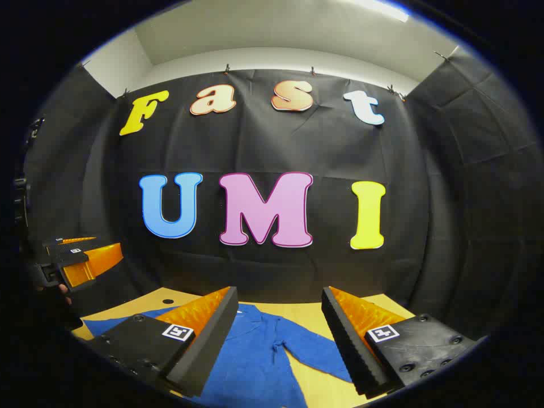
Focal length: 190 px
1. Say the depth of the table at pixel (302,311).
About 59.7 centimetres.
2. What distance separates the surface at (350,222) from the table at pixel (302,311)?
About 44.6 centimetres.
3. Work out whether the surface at (233,341) or the surface at (350,222) is the more distant one.
The surface at (350,222).
